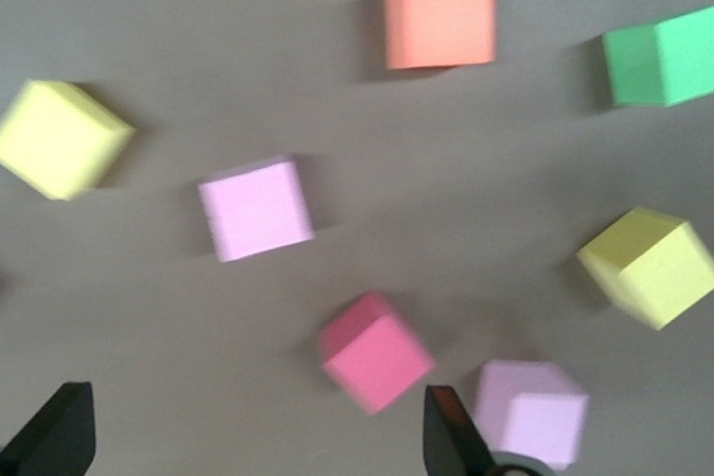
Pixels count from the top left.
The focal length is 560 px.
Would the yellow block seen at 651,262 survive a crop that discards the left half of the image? yes
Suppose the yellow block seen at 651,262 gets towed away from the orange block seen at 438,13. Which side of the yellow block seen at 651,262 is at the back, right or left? left
